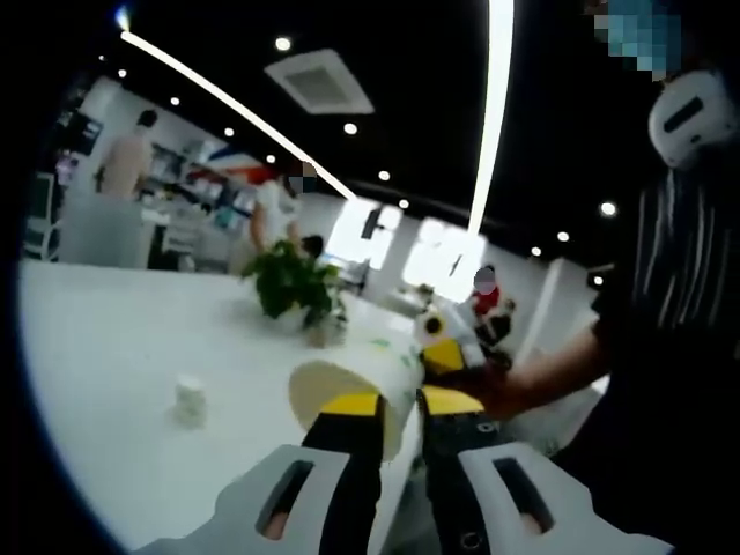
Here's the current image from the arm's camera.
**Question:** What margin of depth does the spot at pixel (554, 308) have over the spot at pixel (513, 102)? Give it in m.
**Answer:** 2.49 m

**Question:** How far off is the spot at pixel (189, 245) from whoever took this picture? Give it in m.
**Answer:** 1.96 m

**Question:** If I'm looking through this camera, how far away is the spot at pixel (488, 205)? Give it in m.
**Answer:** 4.11 m

